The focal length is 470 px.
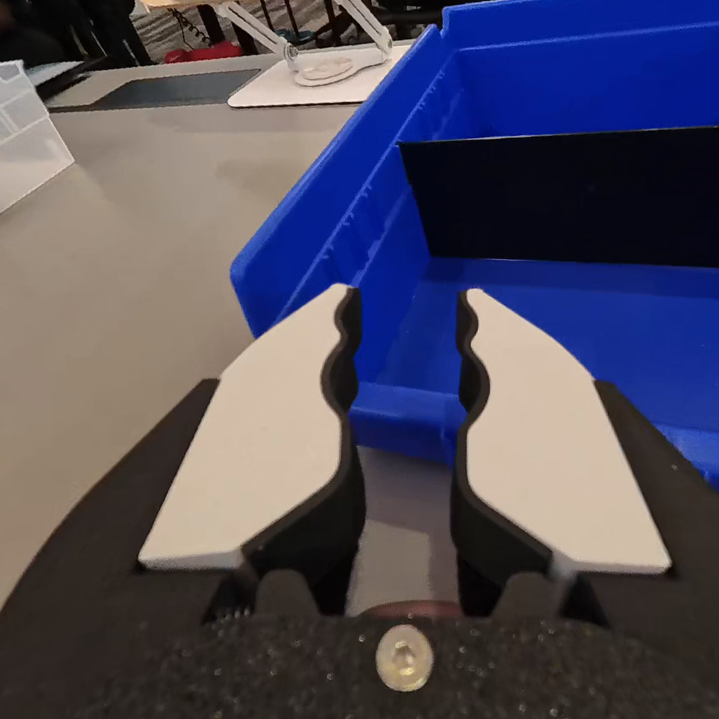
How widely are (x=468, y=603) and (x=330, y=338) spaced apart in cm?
11.8

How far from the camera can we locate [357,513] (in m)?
0.081

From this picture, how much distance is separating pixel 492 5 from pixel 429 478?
30.0 cm

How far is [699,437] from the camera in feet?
0.415

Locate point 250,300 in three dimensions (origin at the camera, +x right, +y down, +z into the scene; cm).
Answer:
(-3.5, -2.0, 16.1)

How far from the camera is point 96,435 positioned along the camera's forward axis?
27.0cm

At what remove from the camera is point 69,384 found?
304mm

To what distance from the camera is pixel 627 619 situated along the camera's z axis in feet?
0.180

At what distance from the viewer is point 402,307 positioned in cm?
26.1

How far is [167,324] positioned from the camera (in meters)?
0.319

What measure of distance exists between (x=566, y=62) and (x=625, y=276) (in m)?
0.163

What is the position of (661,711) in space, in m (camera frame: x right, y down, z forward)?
(0.029, 0.034, 0.045)

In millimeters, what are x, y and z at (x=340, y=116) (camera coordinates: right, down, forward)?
(-18, -257, 486)

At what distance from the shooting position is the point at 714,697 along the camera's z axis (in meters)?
0.045

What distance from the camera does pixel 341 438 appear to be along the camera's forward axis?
0.266ft

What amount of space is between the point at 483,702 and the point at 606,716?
1.2 cm

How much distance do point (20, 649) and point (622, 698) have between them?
65 millimetres
